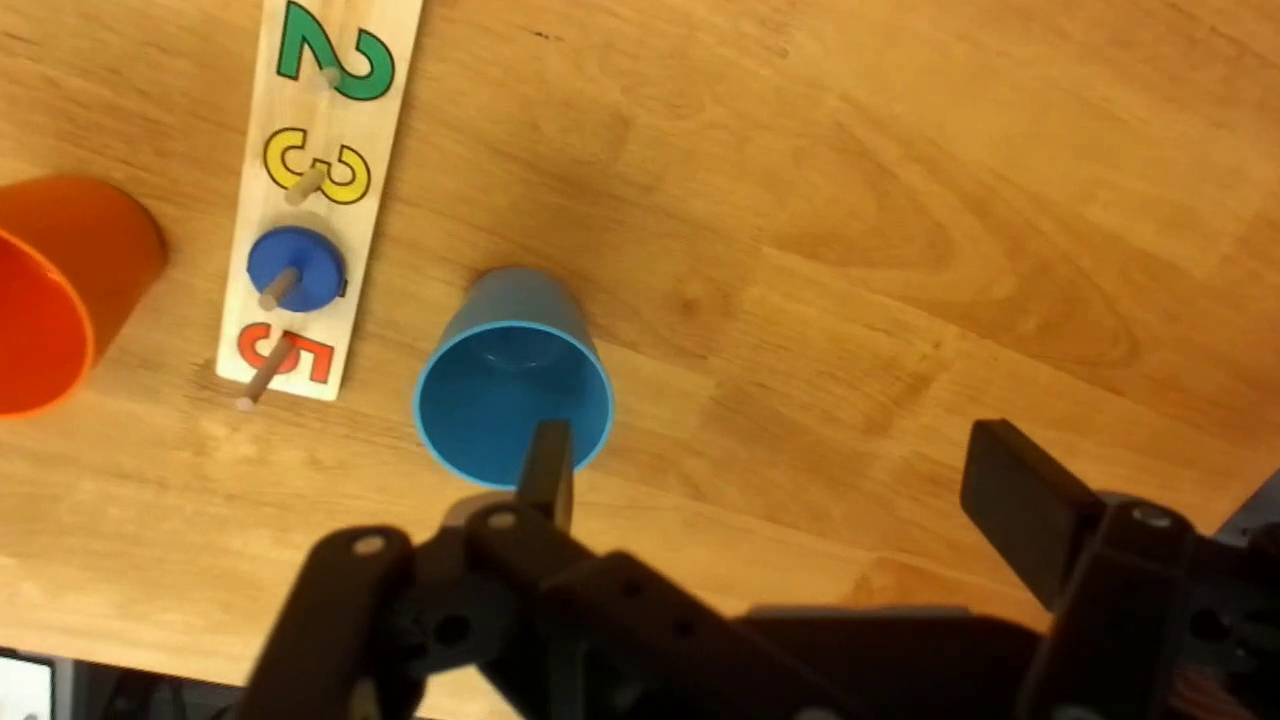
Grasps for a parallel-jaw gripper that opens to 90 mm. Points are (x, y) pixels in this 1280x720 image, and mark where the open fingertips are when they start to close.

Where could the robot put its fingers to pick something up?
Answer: [[406, 374], [624, 382]]

